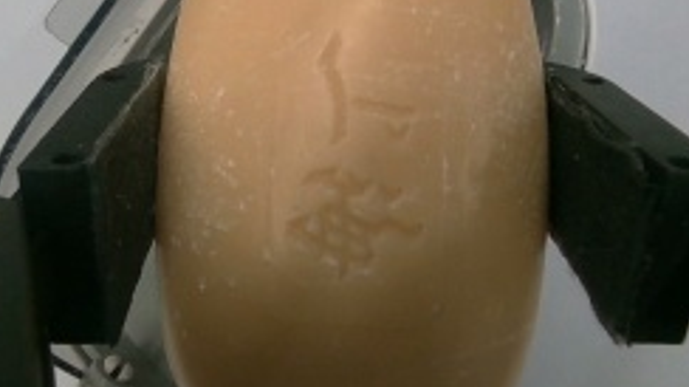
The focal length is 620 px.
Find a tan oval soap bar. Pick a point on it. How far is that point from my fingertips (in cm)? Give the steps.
Where the fingertips would meet: pixel (335, 92), depth ≈ 10.8 cm
Tan oval soap bar: pixel (354, 159), depth ≈ 7.8 cm
Forward = object depth - fingertip depth = 7.8 - 10.8 = -3.0 cm
Right of the fingertips ≈ 0.1 cm
Down from the fingertips ≈ 1.0 cm
Total distance = sqrt(forward^2 + right^2 + down^2) = sqrt((-3.0)^2 + 0.1^2 + 1.0^2) = 3.2 cm
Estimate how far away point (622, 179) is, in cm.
7.7
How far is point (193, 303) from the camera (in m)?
0.085
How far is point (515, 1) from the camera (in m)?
0.094
